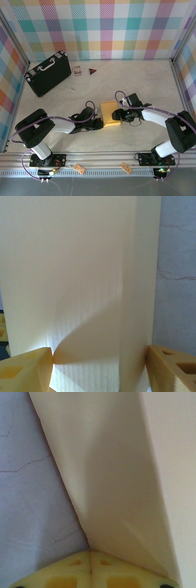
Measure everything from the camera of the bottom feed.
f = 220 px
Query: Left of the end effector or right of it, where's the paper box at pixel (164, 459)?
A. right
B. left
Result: A
